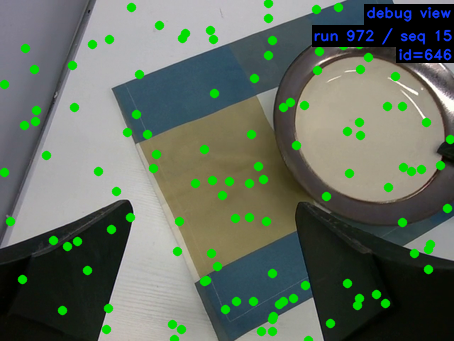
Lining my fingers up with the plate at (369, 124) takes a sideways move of eighteen centimetres to the right.
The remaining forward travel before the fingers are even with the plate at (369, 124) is seventeen centimetres.
